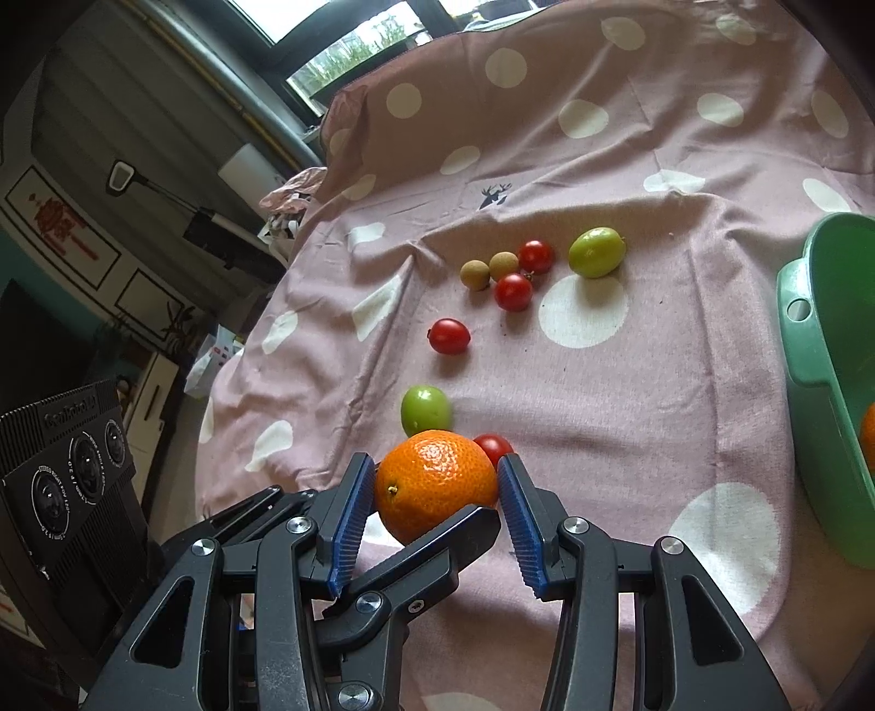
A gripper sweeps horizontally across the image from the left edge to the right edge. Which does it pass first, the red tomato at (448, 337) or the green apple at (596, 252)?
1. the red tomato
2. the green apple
1.
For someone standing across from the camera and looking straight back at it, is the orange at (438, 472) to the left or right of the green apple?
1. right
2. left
1.
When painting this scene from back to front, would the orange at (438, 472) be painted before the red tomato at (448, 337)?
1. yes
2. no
2.
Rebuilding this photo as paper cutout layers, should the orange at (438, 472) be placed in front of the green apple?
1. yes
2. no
1.
